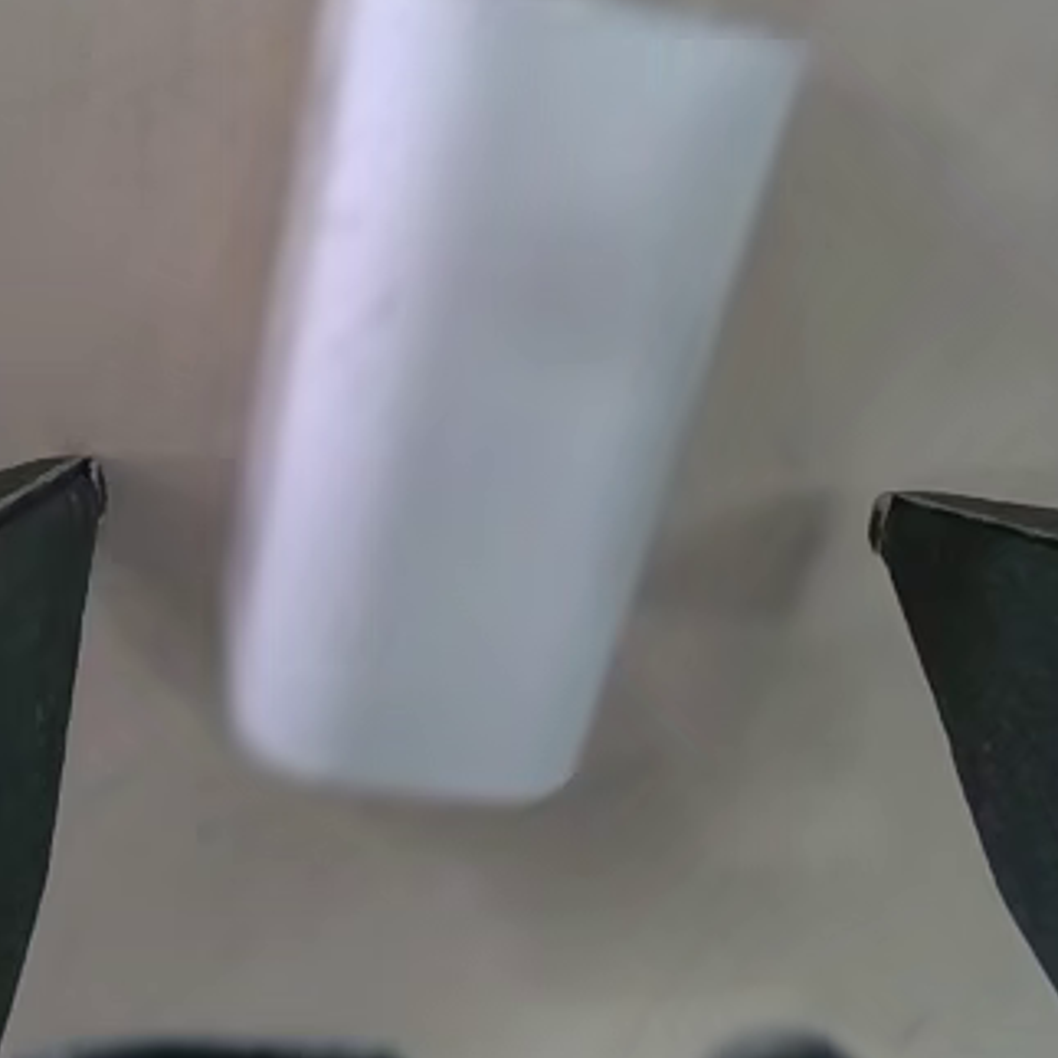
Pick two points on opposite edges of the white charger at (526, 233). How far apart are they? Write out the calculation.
True size: about 3.3 cm
Endpoints: (293, 191), (735, 271)
Apparent size = sqrt((735 - 293)^2 + (271 - 191)^2) = 449 px
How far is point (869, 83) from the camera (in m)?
0.100
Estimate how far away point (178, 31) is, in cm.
9.4
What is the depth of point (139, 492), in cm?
10.6
